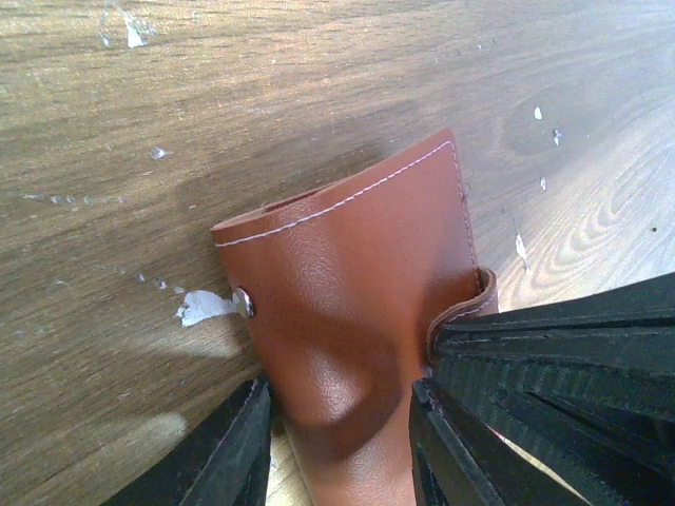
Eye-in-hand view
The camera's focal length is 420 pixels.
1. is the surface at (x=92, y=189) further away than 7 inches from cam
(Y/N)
N
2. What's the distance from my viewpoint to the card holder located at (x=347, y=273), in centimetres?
9 centimetres
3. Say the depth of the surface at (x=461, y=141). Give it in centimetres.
15 centimetres
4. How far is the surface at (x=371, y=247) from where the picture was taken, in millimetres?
91 millimetres
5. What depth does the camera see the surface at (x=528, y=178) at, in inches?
7 inches
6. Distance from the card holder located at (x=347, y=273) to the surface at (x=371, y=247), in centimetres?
1 centimetre
